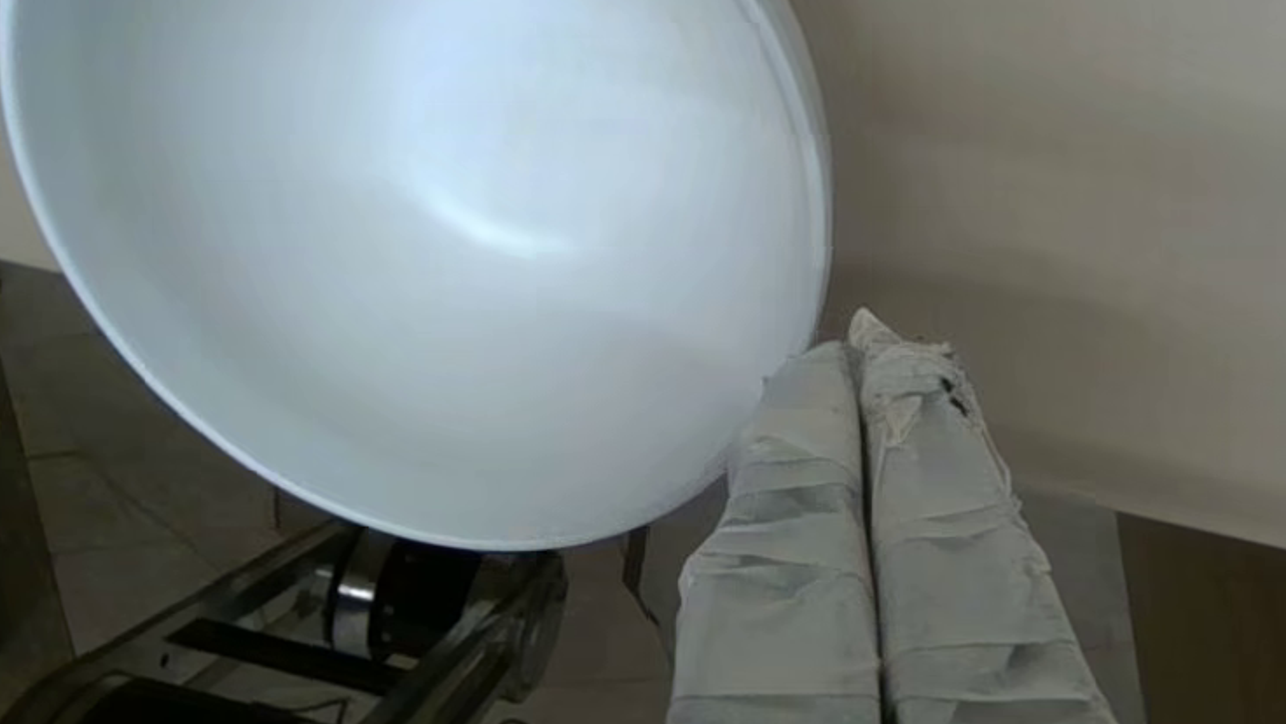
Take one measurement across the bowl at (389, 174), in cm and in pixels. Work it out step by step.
Physical size ≈ 11.4 cm
Edge pixels: (20, 174), (830, 174)
Apparent size = 830 - 20 = 810 px
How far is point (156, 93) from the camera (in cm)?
16.7
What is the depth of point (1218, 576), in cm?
61.6
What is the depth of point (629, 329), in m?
0.20
